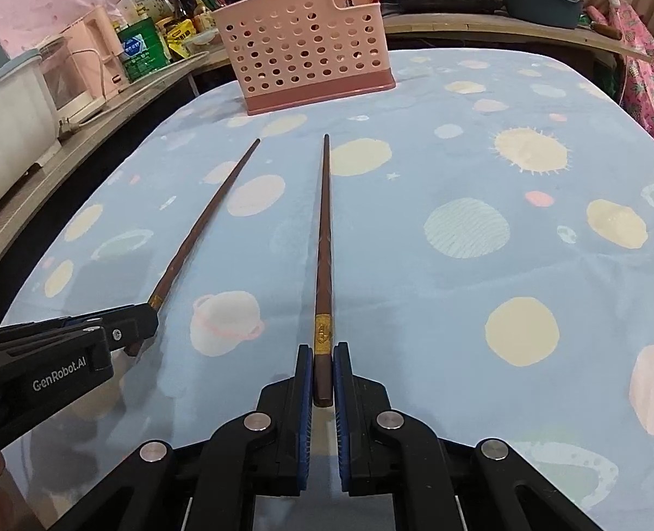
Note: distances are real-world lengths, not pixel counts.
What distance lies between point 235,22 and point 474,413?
0.410 metres

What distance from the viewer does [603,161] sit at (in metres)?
0.187

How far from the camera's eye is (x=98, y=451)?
0.128 m

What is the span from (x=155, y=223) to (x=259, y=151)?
4.51 inches

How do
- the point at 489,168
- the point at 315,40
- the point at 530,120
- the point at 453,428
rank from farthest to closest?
the point at 315,40, the point at 530,120, the point at 489,168, the point at 453,428

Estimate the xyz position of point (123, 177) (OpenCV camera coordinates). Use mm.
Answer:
(-259, -114, 364)

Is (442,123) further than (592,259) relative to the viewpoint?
Yes

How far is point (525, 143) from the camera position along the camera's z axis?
219mm

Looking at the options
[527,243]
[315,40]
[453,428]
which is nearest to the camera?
[453,428]

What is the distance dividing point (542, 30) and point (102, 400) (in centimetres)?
85.6

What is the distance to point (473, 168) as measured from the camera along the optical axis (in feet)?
0.691

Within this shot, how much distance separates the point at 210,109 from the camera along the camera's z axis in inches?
17.94

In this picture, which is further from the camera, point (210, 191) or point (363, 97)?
point (363, 97)

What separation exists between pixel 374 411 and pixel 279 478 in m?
0.031

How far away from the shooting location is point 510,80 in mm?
318

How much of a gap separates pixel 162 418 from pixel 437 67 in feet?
1.564

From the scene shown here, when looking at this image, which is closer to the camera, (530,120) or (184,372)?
(184,372)

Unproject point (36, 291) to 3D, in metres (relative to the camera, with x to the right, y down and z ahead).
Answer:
(-0.301, 0.025, 0.252)

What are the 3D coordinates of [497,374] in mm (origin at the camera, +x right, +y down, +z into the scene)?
(69, 44, 119)

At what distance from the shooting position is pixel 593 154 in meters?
0.195

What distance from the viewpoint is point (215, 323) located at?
172mm

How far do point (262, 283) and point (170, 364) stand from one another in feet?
0.223

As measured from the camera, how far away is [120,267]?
23.2cm
